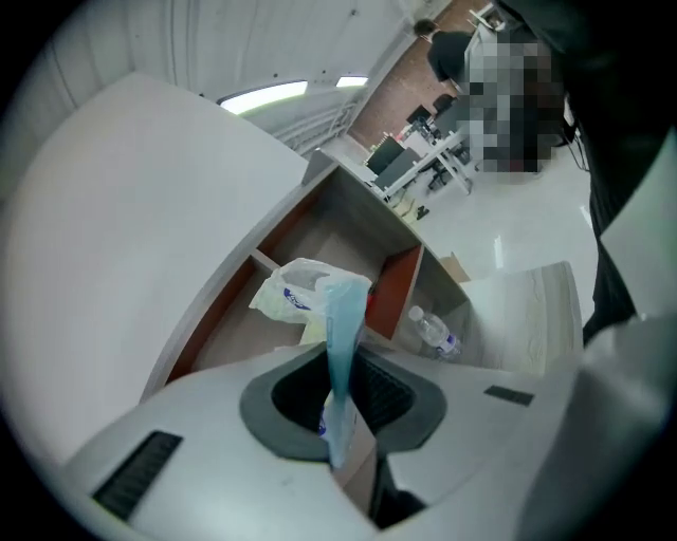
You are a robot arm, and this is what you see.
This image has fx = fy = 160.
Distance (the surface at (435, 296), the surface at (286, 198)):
56.1 centimeters
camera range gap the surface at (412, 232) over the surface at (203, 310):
20.1 centimeters
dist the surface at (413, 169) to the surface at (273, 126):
242.7 centimeters
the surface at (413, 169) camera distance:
199.5 centimeters
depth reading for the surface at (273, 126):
209.1 centimeters
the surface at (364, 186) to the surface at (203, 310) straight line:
35.6 centimeters
